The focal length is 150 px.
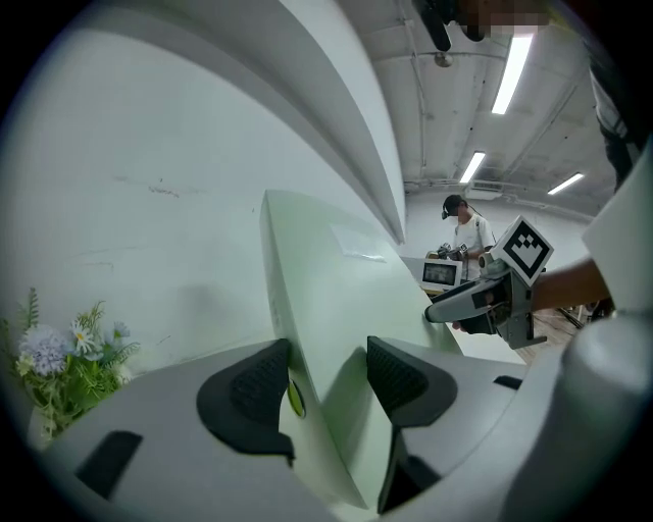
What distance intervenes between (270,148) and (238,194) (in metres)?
0.161

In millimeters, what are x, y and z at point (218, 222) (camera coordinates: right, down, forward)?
(-197, -72, 246)

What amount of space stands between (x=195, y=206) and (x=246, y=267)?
15.5cm

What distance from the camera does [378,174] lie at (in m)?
0.874

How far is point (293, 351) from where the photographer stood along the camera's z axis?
99mm

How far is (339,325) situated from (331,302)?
20mm

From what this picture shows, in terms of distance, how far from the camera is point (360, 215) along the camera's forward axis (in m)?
0.945

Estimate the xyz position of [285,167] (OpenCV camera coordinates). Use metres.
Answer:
(-0.111, -0.257, 0.373)

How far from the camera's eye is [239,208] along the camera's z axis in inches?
11.00

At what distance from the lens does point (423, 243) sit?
169.16 inches

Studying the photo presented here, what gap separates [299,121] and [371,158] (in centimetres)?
46.6

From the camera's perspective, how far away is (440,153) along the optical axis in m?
2.487

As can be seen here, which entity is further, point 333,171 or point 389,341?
point 333,171

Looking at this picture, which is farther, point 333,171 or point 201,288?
point 333,171

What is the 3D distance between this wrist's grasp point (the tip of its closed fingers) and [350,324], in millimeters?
16

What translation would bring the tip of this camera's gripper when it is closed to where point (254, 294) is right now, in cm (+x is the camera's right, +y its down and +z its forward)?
(-16.9, 2.0, 21.5)

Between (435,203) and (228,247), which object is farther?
(435,203)

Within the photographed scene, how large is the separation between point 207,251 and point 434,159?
4.371 m

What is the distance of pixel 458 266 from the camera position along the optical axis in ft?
3.316

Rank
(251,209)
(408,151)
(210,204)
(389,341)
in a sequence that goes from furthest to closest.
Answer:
1. (408,151)
2. (251,209)
3. (210,204)
4. (389,341)

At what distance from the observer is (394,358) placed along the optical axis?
0.078 meters

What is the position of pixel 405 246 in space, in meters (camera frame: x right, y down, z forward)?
(2.536, -0.493, 4.554)

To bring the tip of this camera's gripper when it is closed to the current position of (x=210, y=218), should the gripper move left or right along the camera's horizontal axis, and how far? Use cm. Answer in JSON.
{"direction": "left", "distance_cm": 21.3}

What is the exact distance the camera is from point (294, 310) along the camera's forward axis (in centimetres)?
10.8

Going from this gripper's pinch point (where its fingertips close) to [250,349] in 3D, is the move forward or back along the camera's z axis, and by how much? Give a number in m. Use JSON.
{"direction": "back", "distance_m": 0.025}

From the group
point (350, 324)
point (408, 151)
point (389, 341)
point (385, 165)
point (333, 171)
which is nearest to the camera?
point (389, 341)

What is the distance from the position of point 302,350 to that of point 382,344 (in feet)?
0.181
